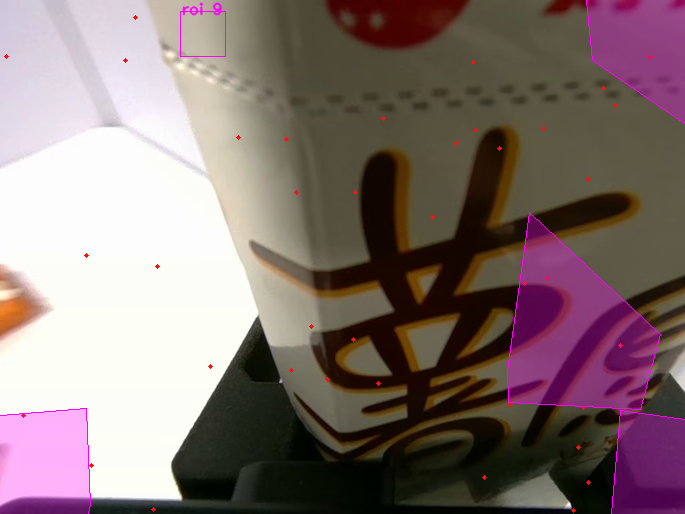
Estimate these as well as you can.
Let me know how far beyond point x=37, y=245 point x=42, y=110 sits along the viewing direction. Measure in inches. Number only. 4.9
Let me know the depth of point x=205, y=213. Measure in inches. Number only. 23.5
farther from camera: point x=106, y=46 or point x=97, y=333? point x=106, y=46
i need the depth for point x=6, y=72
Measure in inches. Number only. 25.4
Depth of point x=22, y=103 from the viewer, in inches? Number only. 26.6
